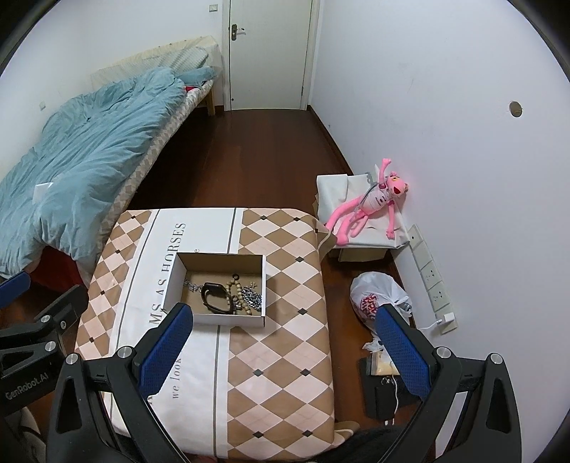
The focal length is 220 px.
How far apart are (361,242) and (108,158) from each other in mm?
989

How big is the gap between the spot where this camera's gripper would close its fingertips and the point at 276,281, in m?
0.325

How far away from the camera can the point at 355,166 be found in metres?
1.294

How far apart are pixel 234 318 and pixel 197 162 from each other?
1.413m

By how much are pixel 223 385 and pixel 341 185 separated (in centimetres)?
96.6

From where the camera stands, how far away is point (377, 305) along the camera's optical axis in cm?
68.7

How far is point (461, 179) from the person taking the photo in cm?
49.7

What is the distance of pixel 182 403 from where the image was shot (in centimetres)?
28.3

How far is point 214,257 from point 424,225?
2.425ft

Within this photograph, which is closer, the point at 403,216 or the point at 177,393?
the point at 177,393

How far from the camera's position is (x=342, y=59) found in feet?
3.704

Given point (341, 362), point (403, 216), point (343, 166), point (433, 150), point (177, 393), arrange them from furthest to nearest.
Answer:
point (343, 166) > point (403, 216) > point (341, 362) > point (433, 150) > point (177, 393)

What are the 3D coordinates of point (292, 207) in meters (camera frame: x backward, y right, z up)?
(-1.225, 0.049, 0.197)

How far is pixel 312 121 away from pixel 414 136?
1577 millimetres

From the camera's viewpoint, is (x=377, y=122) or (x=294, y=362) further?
(x=377, y=122)

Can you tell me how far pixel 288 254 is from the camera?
49.3 centimetres

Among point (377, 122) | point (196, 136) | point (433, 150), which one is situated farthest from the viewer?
point (196, 136)

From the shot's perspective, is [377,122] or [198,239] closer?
[198,239]

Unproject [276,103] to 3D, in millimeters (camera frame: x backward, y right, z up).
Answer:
(-2106, -77, 1561)

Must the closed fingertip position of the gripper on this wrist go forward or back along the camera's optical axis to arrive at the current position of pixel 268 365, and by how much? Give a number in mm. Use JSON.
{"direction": "forward", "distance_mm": 218}

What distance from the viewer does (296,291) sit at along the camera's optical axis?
0.439 meters

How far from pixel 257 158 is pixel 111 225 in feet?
3.780

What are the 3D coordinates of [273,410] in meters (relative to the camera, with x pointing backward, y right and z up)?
(-0.296, -0.017, -0.289)

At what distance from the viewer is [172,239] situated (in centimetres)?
49.4

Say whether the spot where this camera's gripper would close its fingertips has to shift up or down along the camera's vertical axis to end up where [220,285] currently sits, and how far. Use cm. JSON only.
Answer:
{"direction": "down", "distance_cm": 4.4}

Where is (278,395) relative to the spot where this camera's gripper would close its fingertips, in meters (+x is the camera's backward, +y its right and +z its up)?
(-0.185, -0.011, -0.229)

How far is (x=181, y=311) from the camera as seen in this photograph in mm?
97
